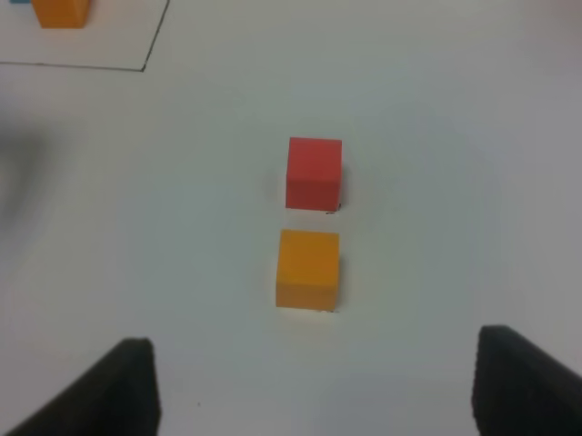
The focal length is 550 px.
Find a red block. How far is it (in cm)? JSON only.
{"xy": [314, 163], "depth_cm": 41.5}
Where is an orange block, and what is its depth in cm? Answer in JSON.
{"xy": [307, 270], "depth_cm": 36.5}
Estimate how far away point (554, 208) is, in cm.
44.9
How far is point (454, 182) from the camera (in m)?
0.46
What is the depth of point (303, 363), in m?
0.37
